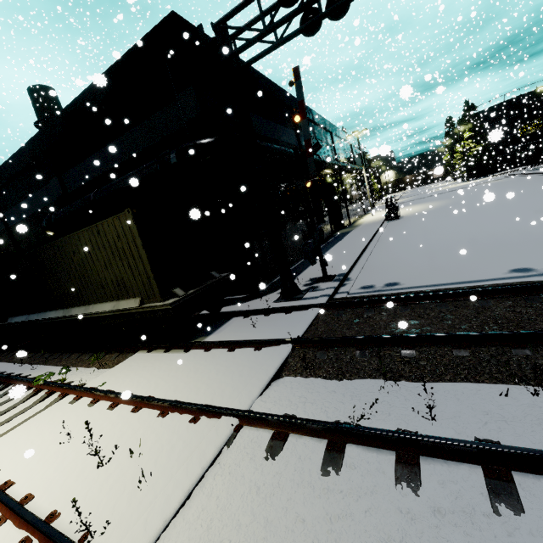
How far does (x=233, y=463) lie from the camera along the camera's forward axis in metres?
3.57

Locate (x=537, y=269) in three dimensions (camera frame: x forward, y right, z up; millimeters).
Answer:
(7301, 7152, 57)

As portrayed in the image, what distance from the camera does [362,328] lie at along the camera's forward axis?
6312 millimetres

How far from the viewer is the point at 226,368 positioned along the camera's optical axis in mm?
6000

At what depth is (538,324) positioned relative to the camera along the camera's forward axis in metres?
4.85

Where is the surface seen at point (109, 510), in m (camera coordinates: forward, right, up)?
(3.32, -1.98, -2.92)

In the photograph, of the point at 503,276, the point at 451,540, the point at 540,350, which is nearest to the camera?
the point at 451,540

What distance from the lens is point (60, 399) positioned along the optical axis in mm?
6746

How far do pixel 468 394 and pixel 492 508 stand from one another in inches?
63.3

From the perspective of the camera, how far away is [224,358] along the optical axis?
21.4 ft

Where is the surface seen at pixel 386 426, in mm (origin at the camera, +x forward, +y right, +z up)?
(3496, 1480, -1994)

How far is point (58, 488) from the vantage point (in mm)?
3887

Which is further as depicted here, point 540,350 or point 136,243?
point 136,243

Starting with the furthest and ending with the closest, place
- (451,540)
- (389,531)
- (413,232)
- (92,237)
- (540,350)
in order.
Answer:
(413,232)
(92,237)
(540,350)
(389,531)
(451,540)

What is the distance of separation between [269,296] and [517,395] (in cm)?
794

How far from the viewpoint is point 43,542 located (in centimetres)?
313

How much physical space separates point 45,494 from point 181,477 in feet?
7.09

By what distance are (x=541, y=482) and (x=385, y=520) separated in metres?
1.47

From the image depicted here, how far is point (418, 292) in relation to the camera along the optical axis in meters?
7.73

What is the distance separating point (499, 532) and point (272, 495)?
2071mm

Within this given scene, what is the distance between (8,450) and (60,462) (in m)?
1.77

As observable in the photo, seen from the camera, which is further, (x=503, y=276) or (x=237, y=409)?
(x=503, y=276)

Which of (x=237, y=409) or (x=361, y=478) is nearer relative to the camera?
(x=361, y=478)
